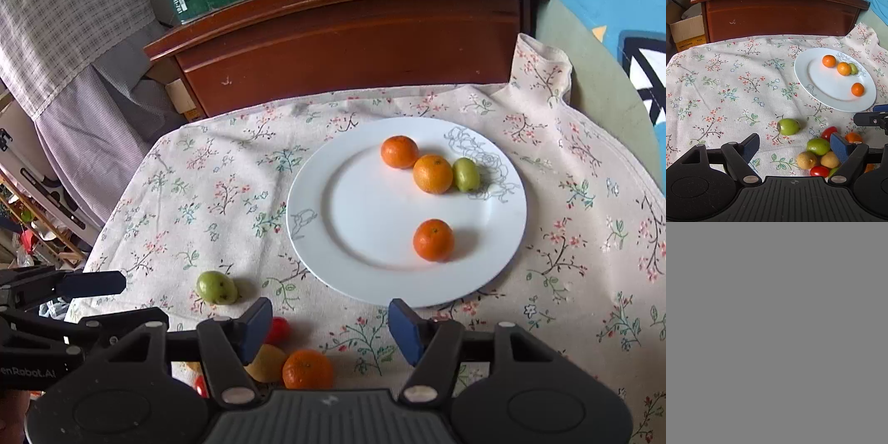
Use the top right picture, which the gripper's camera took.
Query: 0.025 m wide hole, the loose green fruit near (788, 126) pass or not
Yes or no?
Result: No.
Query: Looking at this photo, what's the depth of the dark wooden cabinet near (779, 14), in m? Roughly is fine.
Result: Close to 0.33 m.
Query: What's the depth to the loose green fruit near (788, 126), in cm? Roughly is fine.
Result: The loose green fruit near (788, 126) sits about 22 cm away.
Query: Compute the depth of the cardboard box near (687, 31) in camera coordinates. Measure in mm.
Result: Around 352 mm.
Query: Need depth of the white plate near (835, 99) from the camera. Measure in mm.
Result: Close to 291 mm.
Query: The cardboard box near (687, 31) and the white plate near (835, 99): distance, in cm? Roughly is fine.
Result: They're about 48 cm apart.
